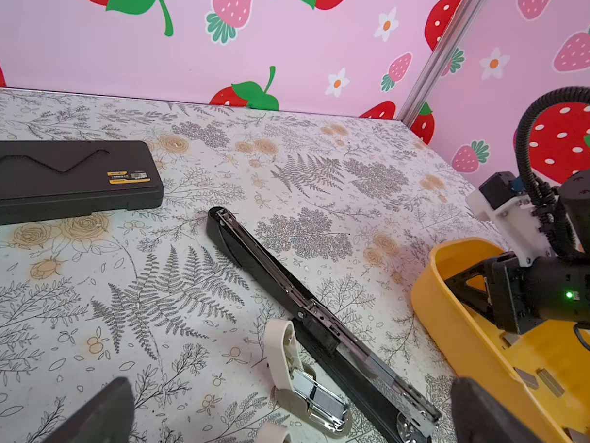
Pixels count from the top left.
EE-frame vertical error the long stapler at column 391, row 403: down: 17.2 cm
range to the black case at column 12, row 182: 29.7 cm
the long stapler at column 391, row 403 offset from gripper (L/R): right: 8.3 cm
the black case at column 12, row 182 lateral offset: left: 25.4 cm
axial distance tip to the long stapler at column 391, row 403: 11.3 cm
